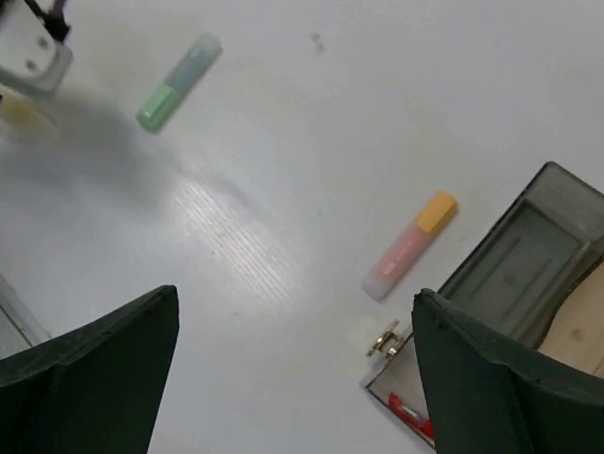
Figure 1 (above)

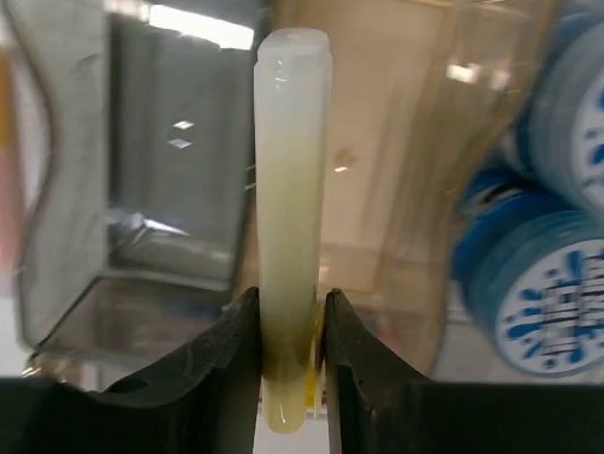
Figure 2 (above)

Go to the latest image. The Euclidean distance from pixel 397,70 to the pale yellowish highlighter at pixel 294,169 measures 12 cm.
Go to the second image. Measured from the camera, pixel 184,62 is 20 cm away.
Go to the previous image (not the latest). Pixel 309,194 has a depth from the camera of 45 cm.
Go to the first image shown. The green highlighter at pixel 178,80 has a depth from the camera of 49 cm.
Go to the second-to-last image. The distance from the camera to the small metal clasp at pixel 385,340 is 37 cm.
